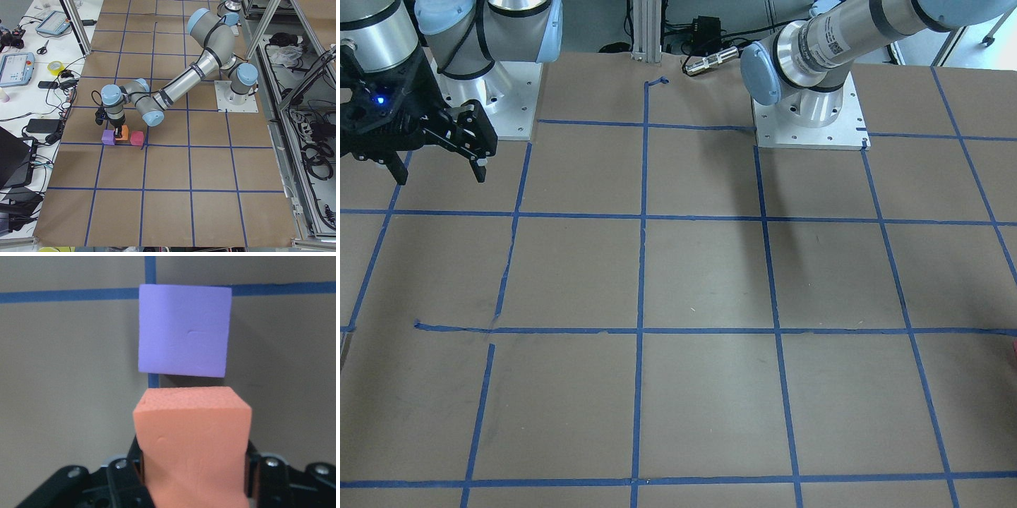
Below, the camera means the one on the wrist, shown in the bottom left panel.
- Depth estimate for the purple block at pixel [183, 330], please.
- It's 6.2in away.
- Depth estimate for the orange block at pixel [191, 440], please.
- It's 4.8in away.
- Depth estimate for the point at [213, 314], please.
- It's 6.1in away.
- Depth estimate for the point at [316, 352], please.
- It's 8.6in away.
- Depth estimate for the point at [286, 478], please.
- It's 3.8in away.
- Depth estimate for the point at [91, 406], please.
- It's 9.5in away.
